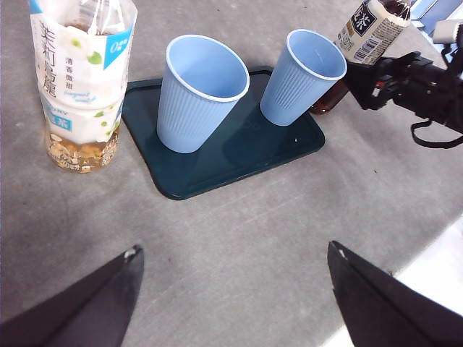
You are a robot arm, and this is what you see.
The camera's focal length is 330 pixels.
Which image half, right or left, should the arm drop a lid in so it shares a side with the blue cup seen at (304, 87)?
A. right B. left
A
If the bottle seen at (378, 21) is pushed straight away from the blue cup, which way does the bottle seen at (378, 21) slide in the image, left or right?
A. right B. left
A
If you crop this photo from the bottom edge upward, is the bottle seen at (378, 21) the last of the two to be cut away, compared with the blue cup?
A. yes B. no
A
Zoomed in at the top of this image and scrolling down, which of the blue cup or the bottle seen at (378, 21) comes into view first?
A. the bottle B. the blue cup
A
